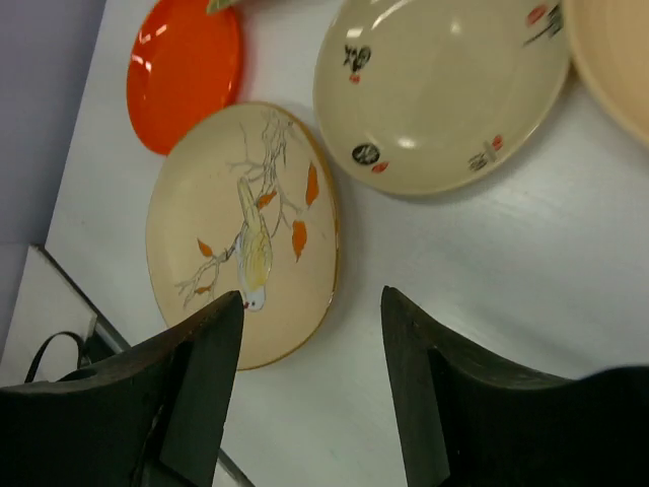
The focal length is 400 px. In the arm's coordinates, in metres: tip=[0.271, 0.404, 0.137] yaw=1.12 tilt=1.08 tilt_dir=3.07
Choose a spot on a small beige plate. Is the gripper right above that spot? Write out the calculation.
Small beige plate: at (431, 88)
Spot straight below the gripper: (423, 290)
Error right in the picture ≈ 0.011 m
Error up in the picture ≈ 0.120 m
Picture right, in the arm's axes = (cos(yaw), sin(yaw)) = (cos(1.12), sin(1.12)) = (0.436, 0.900)
Picture up, in the arm's axes = (-sin(yaw), cos(yaw)) = (-0.900, 0.436)
Move = error right × picture right + error up × picture up = 0.011 × (0.436, 0.900) + 0.120 × (-0.900, 0.436) = (-0.103, 0.062) m
Goal = tip + move = (0.271, 0.404) + (-0.103, 0.062) = (0.168, 0.466) m
Distance to move = √((-0.103)² + 0.062²) = 0.120 m
Lined up (within 0.02 m)? 0.120 ≥ 0.02, so no
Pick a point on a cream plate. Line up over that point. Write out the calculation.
Cream plate: at (606, 30)
Spot straight below the gripper: (423, 290)
Error right in the picture ≈ 0.099 m
Error up in the picture ≈ 0.122 m
Picture right, in the arm's axes = (cos(yaw), sin(yaw)) = (cos(1.12), sin(1.12)) = (0.436, 0.900)
Picture up, in the arm's axes = (-sin(yaw), cos(yaw)) = (-0.900, 0.436)
Move = error right × picture right + error up × picture up = 0.099 × (0.436, 0.900) + 0.122 × (-0.900, 0.436) = (-0.067, 0.142) m
Goal = tip + move = (0.271, 0.404) + (-0.067, 0.142) = (0.204, 0.546) m
Distance to move = √((-0.067)² + 0.142²) = 0.157 m
Lined up already (within 0.02 m)? 0.157 ≥ 0.02, so no
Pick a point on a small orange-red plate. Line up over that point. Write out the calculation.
Small orange-red plate: at (184, 76)
Spot straight below the gripper: (423, 290)
Error right in the picture ≈ -0.208 m
Error up in the picture ≈ 0.188 m
Picture right, in the arm's axes = (cos(yaw), sin(yaw)) = (cos(1.12), sin(1.12)) = (0.436, 0.900)
Picture up, in the arm's axes = (-sin(yaw), cos(yaw)) = (-0.900, 0.436)
Move = error right × picture right + error up × picture up = -0.208 × (0.436, 0.900) + 0.188 × (-0.900, 0.436) = (-0.260, -0.105) m
Goal = tip + move = (0.271, 0.404) + (-0.260, -0.105) = (0.011, 0.299) m
Distance to move = √((-0.260)² + (-0.105)²) = 0.280 m
Lined up already (within 0.02 m)? 0.280 ≥ 0.02, so no
